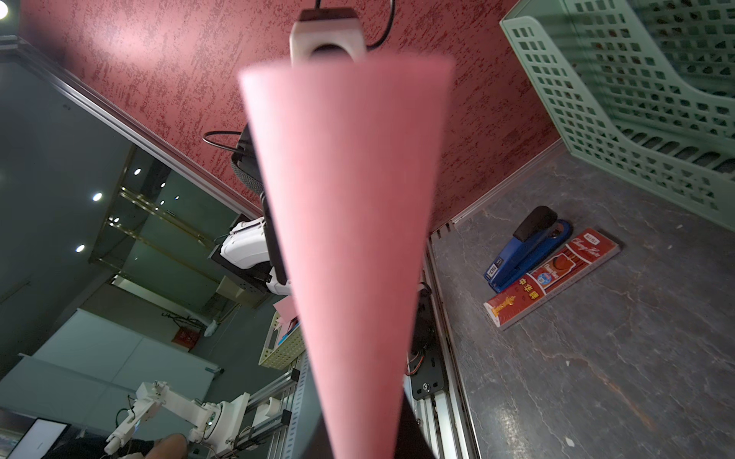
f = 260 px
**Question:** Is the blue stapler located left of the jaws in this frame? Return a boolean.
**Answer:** false

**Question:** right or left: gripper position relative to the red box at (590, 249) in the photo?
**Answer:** left

